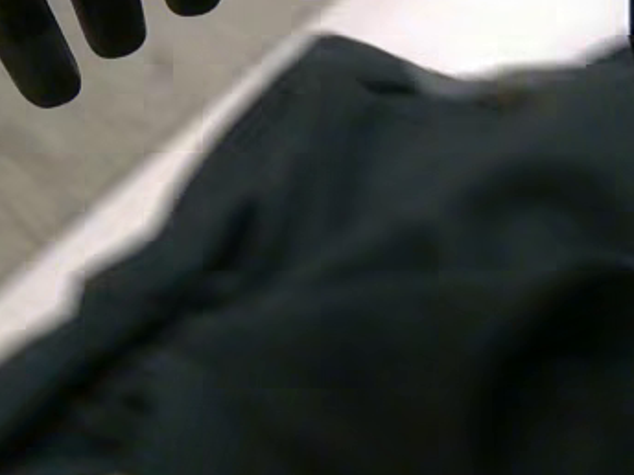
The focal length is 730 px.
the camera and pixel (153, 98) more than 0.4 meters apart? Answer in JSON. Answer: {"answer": true}
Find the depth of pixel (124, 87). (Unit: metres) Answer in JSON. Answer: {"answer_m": 0.736}
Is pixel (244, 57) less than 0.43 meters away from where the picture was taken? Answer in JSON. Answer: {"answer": false}
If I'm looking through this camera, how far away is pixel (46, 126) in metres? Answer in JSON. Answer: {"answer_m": 0.694}
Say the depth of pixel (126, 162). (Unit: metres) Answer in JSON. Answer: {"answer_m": 0.744}
